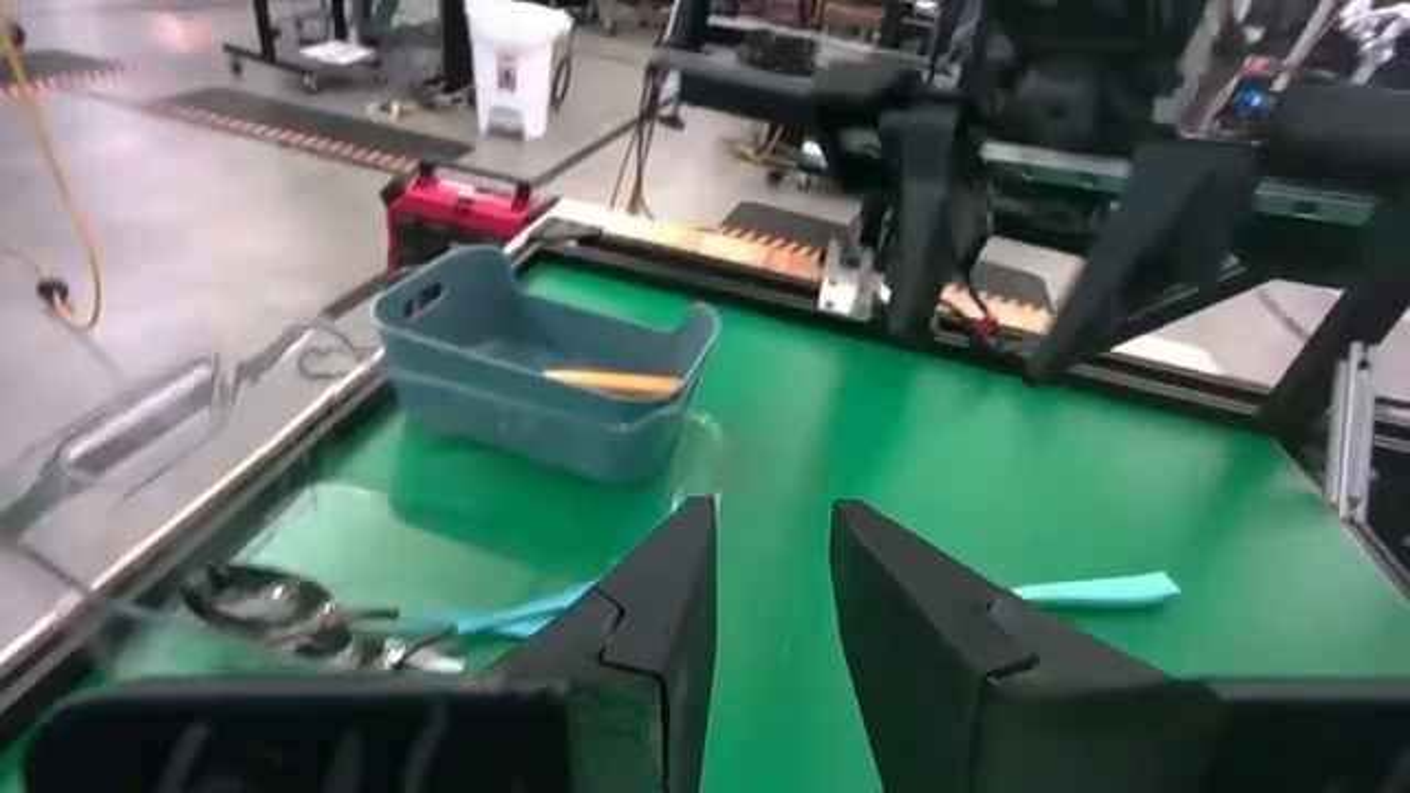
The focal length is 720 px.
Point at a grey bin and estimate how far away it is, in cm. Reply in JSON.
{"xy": [551, 386], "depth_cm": 40.2}
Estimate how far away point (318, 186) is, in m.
2.92
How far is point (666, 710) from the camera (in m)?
0.06
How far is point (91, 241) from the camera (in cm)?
228.4
